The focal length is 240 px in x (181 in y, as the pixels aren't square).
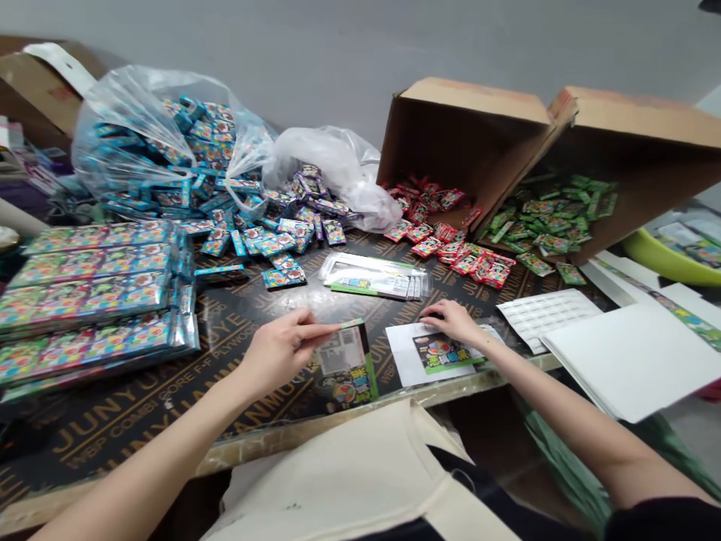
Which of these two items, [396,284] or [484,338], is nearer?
[484,338]

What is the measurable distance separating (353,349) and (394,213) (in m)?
0.45

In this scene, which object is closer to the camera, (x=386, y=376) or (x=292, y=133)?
(x=386, y=376)

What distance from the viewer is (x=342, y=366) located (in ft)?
1.09

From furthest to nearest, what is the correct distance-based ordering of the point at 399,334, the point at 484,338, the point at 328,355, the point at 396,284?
the point at 396,284 → the point at 399,334 → the point at 484,338 → the point at 328,355

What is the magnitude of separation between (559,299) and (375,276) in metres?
0.45

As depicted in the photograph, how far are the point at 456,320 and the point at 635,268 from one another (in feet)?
2.12

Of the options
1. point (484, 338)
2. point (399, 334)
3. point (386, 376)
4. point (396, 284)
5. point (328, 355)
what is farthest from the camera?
point (396, 284)

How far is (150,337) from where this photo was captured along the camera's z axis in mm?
370

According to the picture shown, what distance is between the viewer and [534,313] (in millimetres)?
504

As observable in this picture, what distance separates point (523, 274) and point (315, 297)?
1.806ft

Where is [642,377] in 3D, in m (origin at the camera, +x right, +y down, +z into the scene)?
(0.494, 0.251, 0.376)

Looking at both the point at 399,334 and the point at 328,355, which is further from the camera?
the point at 399,334

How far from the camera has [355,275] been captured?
545mm

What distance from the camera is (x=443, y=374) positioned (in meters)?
0.42

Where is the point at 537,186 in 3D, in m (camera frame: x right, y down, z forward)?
(0.519, -0.325, 0.647)

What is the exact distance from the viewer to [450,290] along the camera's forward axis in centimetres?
55.3

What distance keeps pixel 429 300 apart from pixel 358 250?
249 millimetres

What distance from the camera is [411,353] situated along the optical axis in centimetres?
43.9

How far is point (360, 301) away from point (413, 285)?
0.13m

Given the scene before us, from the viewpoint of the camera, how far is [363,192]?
61.7cm

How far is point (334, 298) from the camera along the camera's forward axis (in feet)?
1.69

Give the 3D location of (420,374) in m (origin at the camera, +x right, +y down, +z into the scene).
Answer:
(0.108, 0.245, 0.414)
